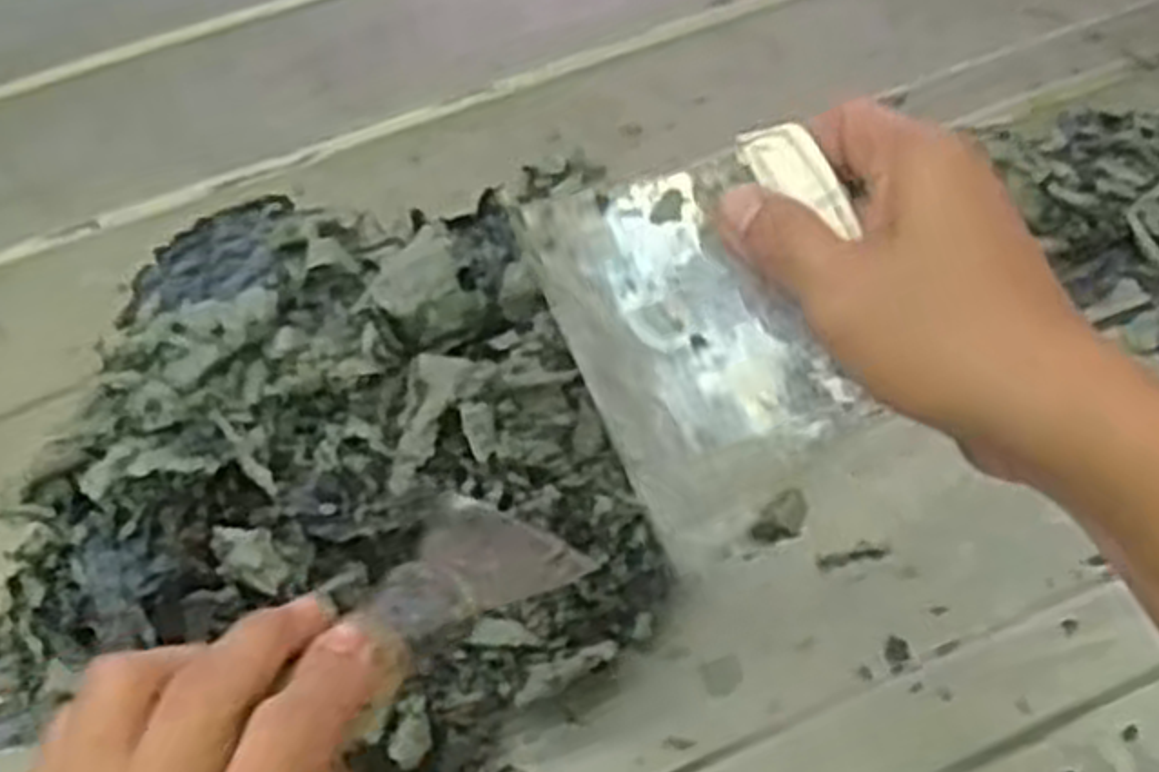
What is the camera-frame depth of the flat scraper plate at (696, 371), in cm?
43.9
